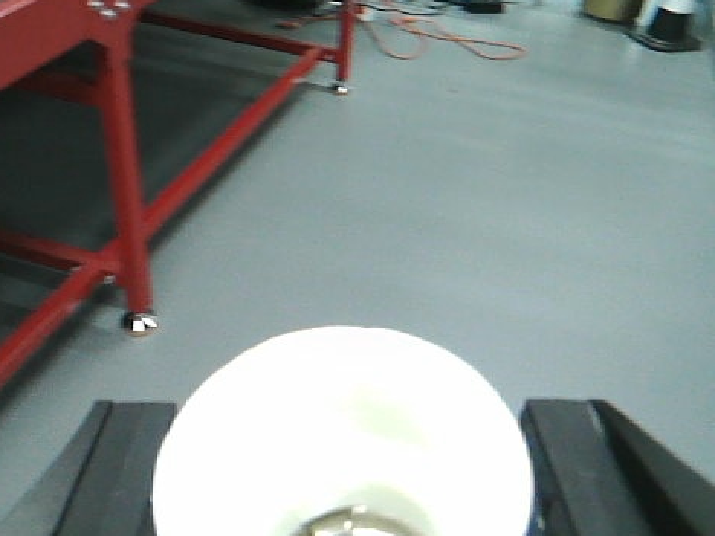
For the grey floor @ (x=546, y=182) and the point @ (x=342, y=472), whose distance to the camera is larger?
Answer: It's the grey floor.
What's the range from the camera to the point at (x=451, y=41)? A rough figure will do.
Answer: The depth is 3.2 metres.
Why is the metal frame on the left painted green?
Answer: The metal frame on the left is red, not green.
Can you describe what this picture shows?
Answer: A smooth grey floor stretches out beside a red metal frame, with an orange cord in the background and a bright white rounded object between two dark gripper parts up close.
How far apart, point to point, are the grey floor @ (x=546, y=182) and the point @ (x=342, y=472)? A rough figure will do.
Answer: My estimate is 2.3 metres.
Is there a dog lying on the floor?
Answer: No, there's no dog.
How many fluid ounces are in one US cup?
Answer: There are 8 US fluid ounces in one US cup.
